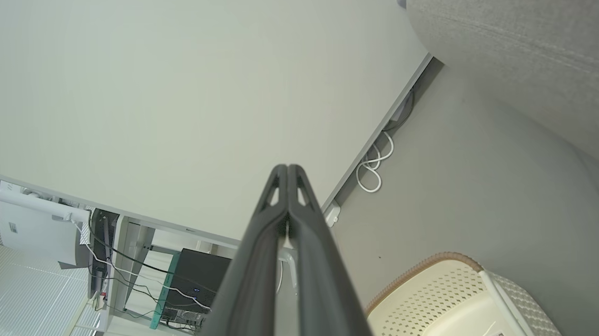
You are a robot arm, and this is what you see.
Q: Give me the range from the camera to the surface at x=135, y=226.
[A] 152.3 cm
[B] 230.2 cm
[C] 66.7 cm
[D] 100.8 cm
A: D
Q: Give me the range from the camera to the surface at x=38, y=269.
[A] 404.4 cm
[B] 273.6 cm
A: B
Q: Give me the range from the camera to the surface at x=343, y=75.
[A] 42.1 cm
[B] 70.6 cm
[C] 118.3 cm
A: B
Q: Give me the range from the camera to the surface at x=384, y=185.
[A] 81.5 cm
[B] 48.5 cm
A: A
Q: Give me the range from the camera to the surface at x=479, y=228.
[A] 78.3 cm
[B] 118.3 cm
[C] 51.8 cm
A: C
Q: Give me the range from the camera to the surface at x=26, y=97.
[A] 40.1 cm
[B] 63.1 cm
A: B
